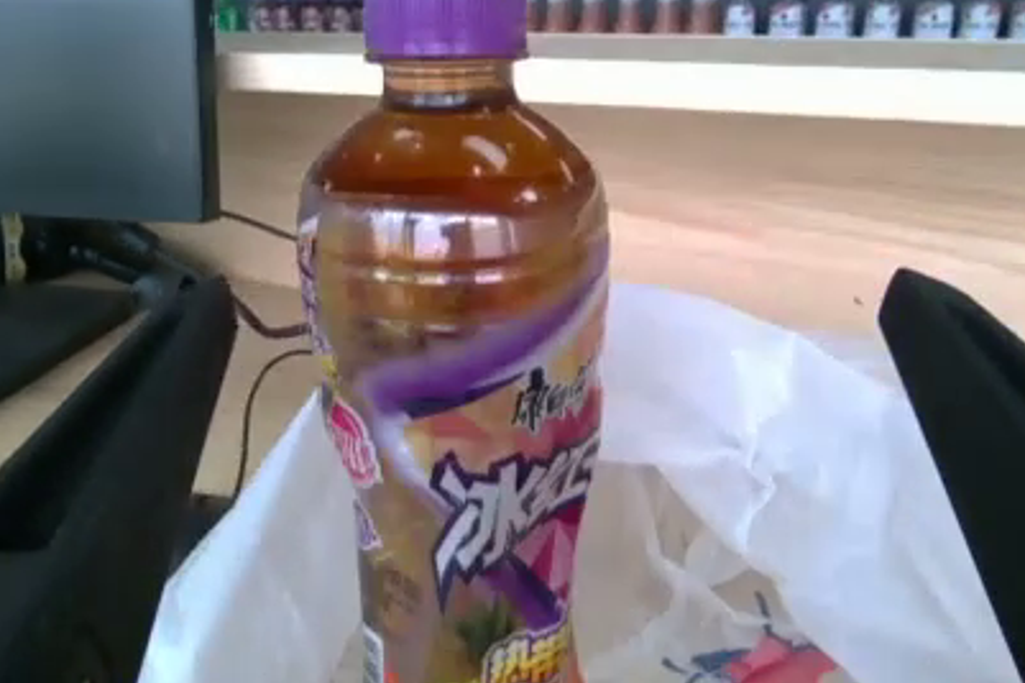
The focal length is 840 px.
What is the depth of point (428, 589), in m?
0.18
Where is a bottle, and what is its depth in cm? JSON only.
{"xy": [451, 218], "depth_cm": 15.3}
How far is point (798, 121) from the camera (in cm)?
42.6
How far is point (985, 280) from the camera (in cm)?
42.0
